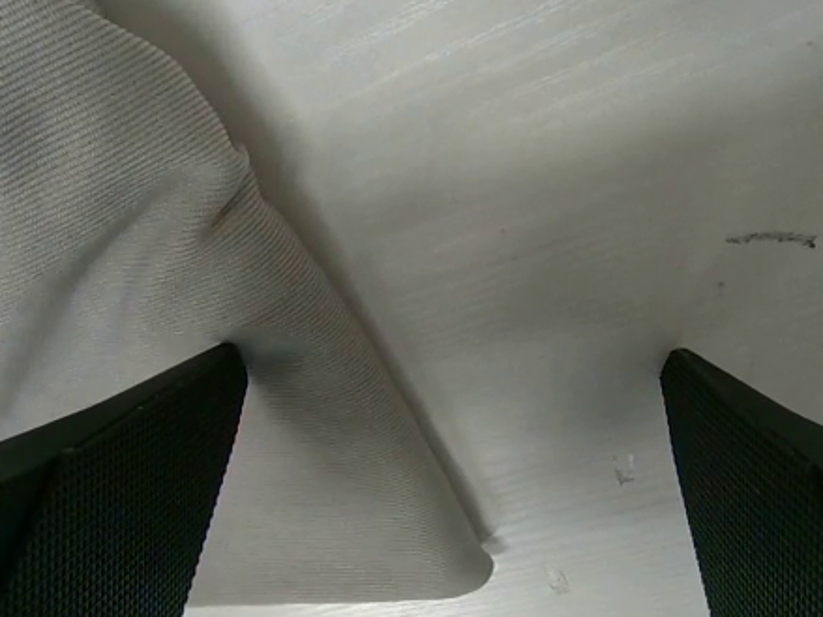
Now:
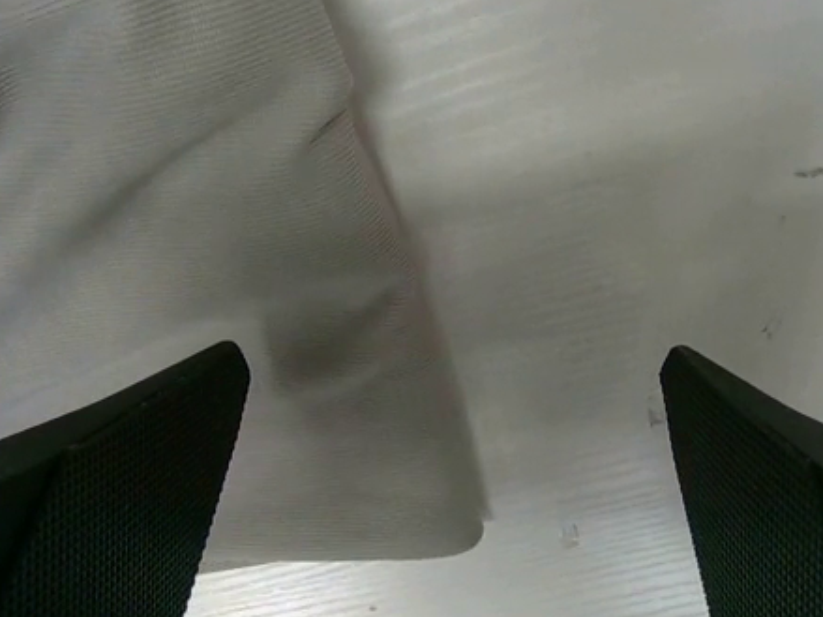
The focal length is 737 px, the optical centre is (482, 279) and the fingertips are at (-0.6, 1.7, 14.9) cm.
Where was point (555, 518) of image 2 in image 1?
[550, 565]
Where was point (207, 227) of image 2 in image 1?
[147, 310]
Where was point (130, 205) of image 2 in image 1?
[66, 311]
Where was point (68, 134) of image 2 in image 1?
out of view
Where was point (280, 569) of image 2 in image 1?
[291, 604]
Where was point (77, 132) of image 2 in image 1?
out of view
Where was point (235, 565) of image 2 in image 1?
[247, 598]
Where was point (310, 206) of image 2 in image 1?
[237, 278]
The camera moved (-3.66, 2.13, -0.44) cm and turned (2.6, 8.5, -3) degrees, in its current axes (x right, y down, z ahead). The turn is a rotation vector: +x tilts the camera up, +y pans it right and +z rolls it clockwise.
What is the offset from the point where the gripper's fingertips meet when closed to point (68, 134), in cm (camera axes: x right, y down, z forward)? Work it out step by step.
Same point in image 1: out of view, so can't triangulate
Depth ≈ 13.4 cm
Right of the camera = (x − centre x) × depth ÷ focal length = (68 − 482) × 13.4 ÷ 737 = -7.5 cm
Down from the camera = (y − centre y) × depth ÷ focal length = (134 − 279) × 13.4 ÷ 737 = -2.6 cm
From the fingertips = (right, down, depth) − fingertips = (-7.5, -2.6, 13.4) − (-0.6, 1.7, 14.9) = (-6.9, -4.3, -1.5) cm
Between the fingers? no
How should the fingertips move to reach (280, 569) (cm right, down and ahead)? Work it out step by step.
Same point in image 1: (291, 604)
Lens distortion: small
Corrected for the turn = (291, 604) rotated by (-2.6, -8.5, 3) degrees = (144, 650)
Shift in x = 144 − 280 = -136 px
Pixels from centre = 144 − 482 = -338 px
Depth = (focal length × move right − pixels from centre × move ahead) ÷ shift = (737 × (-3.66) − (-338) × (-0.44)) ÷ (-136) = (-2697.42 − 148.72) ÷ (-136) = -2846.14 ÷ (-136) = 20.9 cm
Right of the camera = (x − centre x) × depth ÷ focal length = (280 − 482) × 20.9 ÷ 737 = -5.7 cm
Down from the camera = (y − centre y) × depth ÷ focal length = (569 − 279) × 20.9 ÷ 737 = 8.2 cm
From the fingertips = (right, down, depth) − fingertips = (-5.7, 8.2, 20.9) − (-0.6, 1.7, 14.9) = (-5.1, 6.5, 6.0) cm
Between the fingers? no
